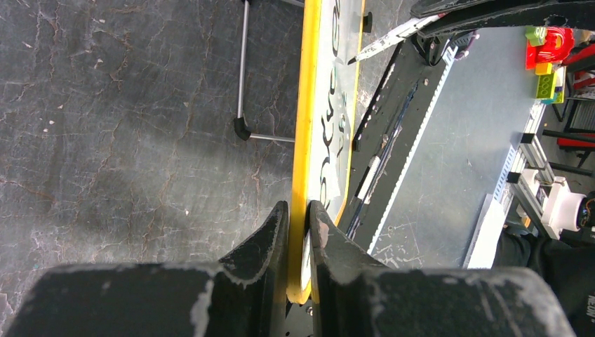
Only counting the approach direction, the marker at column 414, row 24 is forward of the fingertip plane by 131 millimeters.
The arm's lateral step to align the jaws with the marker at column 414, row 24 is 81 millimeters to the right.
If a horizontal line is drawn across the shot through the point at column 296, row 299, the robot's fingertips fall above it.
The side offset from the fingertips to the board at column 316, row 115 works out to 8 millimeters to the right.
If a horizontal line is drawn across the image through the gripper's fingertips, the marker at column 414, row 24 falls above it.
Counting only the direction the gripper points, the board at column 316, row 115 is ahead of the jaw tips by 18 millimeters.
